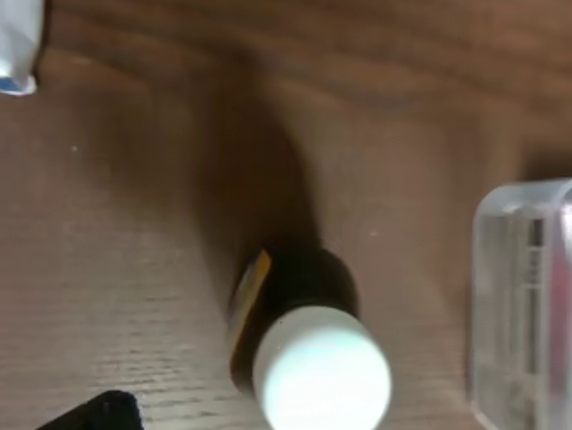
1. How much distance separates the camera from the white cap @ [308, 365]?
120 mm
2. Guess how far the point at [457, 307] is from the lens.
242 mm
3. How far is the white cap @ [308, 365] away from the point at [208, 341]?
117 mm
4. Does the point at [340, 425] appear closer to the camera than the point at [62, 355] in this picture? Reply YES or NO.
YES
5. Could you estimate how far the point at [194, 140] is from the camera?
226 mm
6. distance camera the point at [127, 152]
223 mm
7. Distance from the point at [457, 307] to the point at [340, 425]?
138 mm
